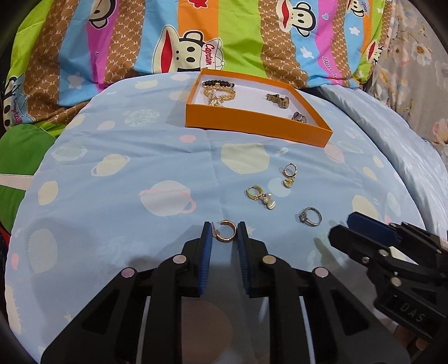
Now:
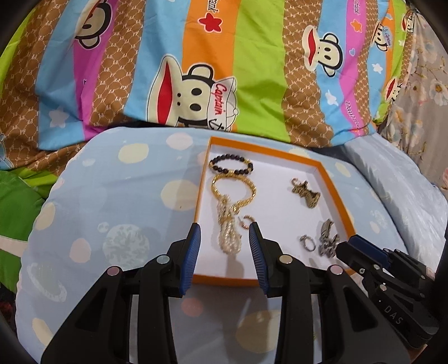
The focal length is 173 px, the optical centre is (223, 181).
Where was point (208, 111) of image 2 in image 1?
[201, 62]
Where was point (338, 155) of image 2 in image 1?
[315, 94]
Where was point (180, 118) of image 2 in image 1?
[179, 68]
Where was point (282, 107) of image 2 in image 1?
[262, 58]
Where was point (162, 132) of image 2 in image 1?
[166, 74]
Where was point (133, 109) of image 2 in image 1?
[141, 65]
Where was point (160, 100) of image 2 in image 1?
[163, 58]
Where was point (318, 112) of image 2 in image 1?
[294, 62]
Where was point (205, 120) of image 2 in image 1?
[198, 68]
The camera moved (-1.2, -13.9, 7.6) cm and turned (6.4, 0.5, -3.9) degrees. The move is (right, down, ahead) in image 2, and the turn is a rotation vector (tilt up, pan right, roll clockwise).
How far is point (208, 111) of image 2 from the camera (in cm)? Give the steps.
Match in image 1: (201, 62)
Lens distortion: too large to triangulate
Depth by eye ≈ 35.9 cm
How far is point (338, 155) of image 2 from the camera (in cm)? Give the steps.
Match in image 1: (315, 94)
Lens distortion: too large to triangulate
Depth by eye ≈ 44.2 cm
